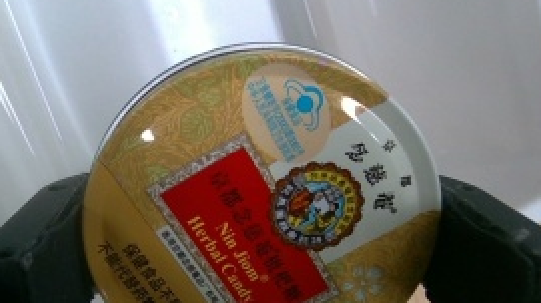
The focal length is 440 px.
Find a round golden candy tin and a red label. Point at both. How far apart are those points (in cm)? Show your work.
Round golden candy tin: at (258, 220), depth ~ 8.1 cm
Red label: at (218, 202), depth ~ 7.9 cm
Offset in the image plane ~ 0.8 cm
Depth offset = 8.1 - 7.9 = 0.2 cm
Total distance = sqrt(offset in the image plane**2 + depth offset**2) = sqrt(0.8**2 + 0.2**2) = 0.8 cm
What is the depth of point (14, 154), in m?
0.217
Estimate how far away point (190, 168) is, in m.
0.077
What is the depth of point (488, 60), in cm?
26.2
